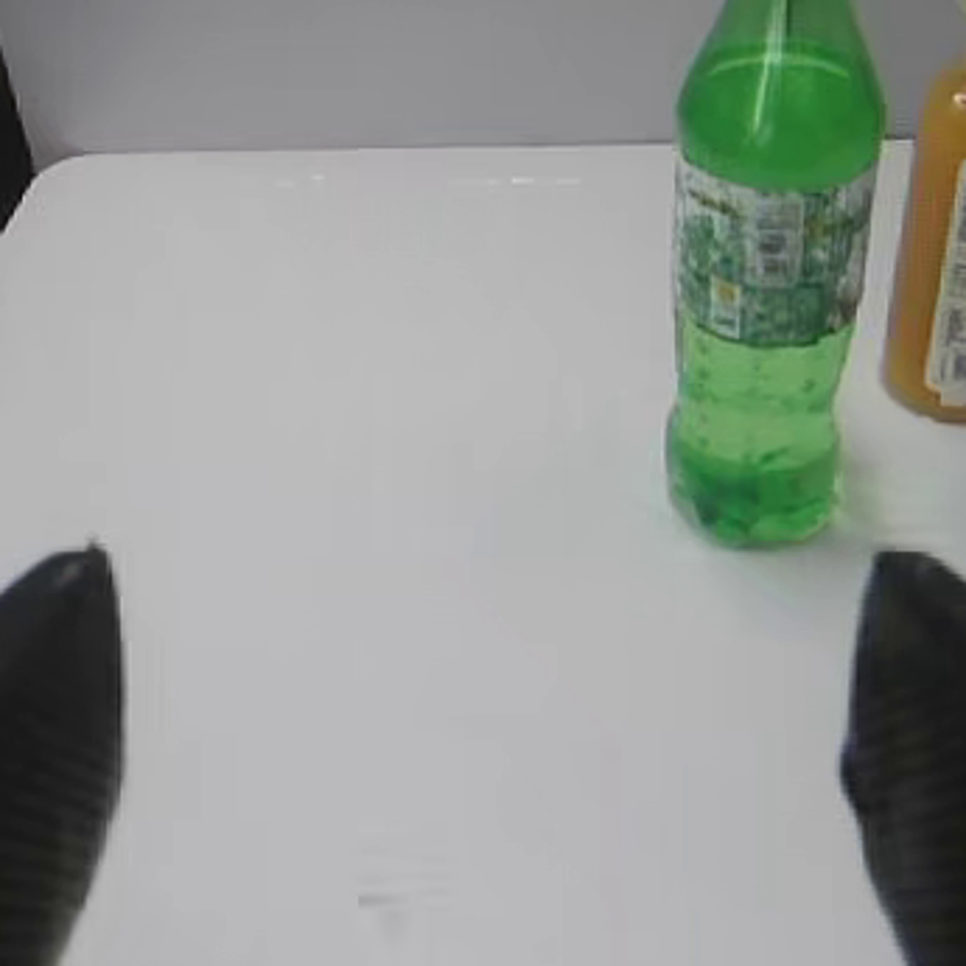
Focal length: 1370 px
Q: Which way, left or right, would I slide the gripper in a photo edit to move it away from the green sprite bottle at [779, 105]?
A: left
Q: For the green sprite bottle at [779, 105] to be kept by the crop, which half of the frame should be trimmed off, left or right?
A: left
